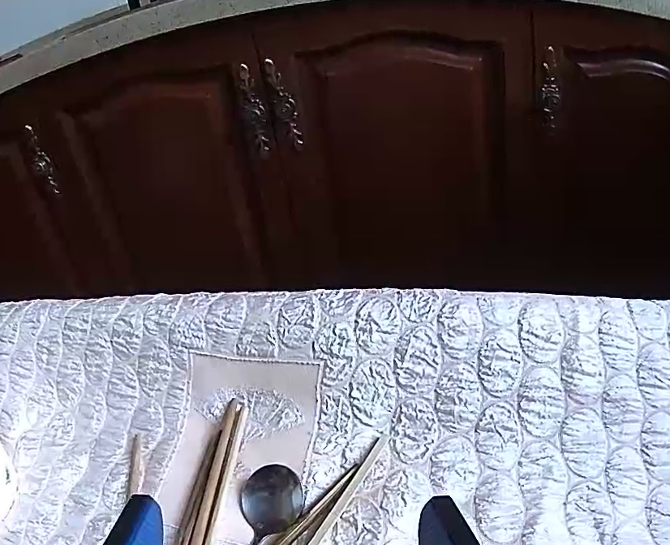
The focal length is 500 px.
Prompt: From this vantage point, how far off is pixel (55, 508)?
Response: Roughly 0.285 m from the viewpoint.

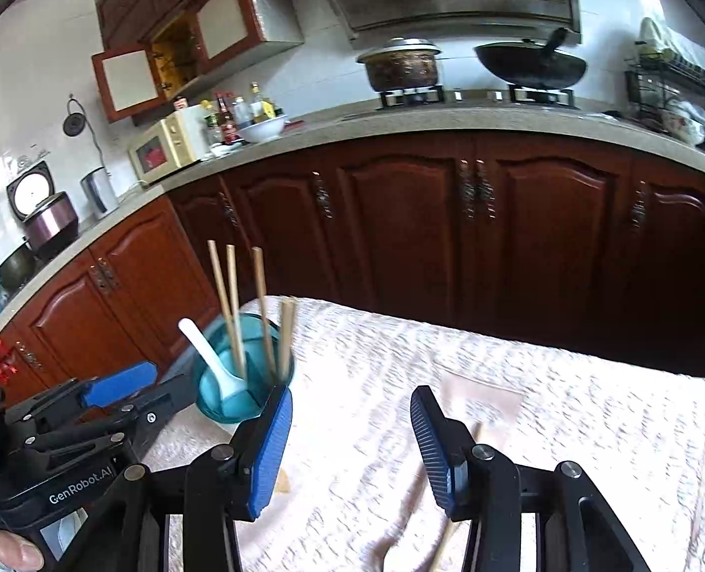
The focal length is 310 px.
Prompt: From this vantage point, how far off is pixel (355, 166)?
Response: Roughly 0.761 m from the viewpoint.

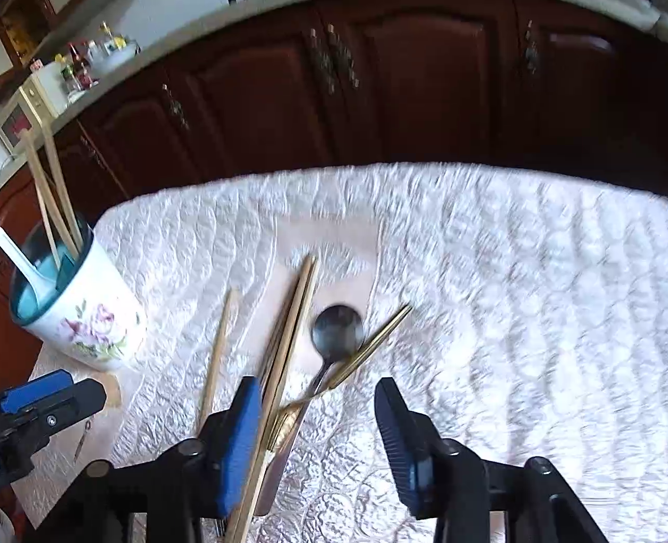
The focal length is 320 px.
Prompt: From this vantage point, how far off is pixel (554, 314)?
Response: Roughly 0.195 m from the viewpoint.

